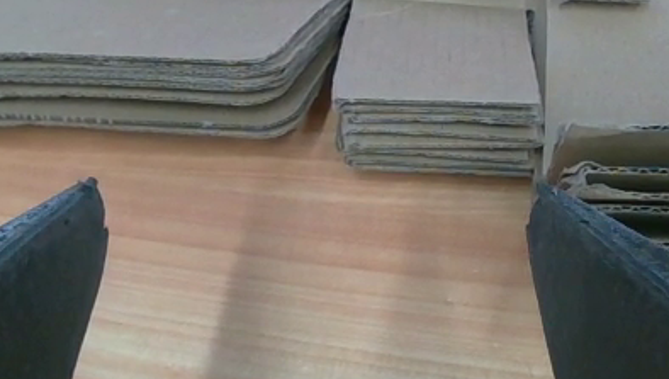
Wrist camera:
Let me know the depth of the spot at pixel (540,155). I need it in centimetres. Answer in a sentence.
The z-distance from the camera to the spot at pixel (540,155) is 21.0 centimetres.
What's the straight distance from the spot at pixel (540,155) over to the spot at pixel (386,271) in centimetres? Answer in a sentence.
From the spot at pixel (540,155) to the spot at pixel (386,271) it is 5.6 centimetres.
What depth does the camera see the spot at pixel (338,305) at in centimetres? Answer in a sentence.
The distance between the lens and the spot at pixel (338,305) is 21.9 centimetres.
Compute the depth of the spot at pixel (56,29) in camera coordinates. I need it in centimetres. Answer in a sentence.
Measured from the camera, the spot at pixel (56,29) is 23.1 centimetres away.
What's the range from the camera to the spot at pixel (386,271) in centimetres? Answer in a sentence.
Relative to the camera, the spot at pixel (386,271) sits at a depth of 22.1 centimetres.
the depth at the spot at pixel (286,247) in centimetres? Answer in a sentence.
From the lens, the spot at pixel (286,247) is about 22.9 centimetres away.
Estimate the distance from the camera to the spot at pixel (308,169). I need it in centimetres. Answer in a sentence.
In this image, the depth of the spot at pixel (308,169) is roughly 23.9 centimetres.
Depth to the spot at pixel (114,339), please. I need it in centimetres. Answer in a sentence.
The distance from the camera to the spot at pixel (114,339) is 22.4 centimetres.
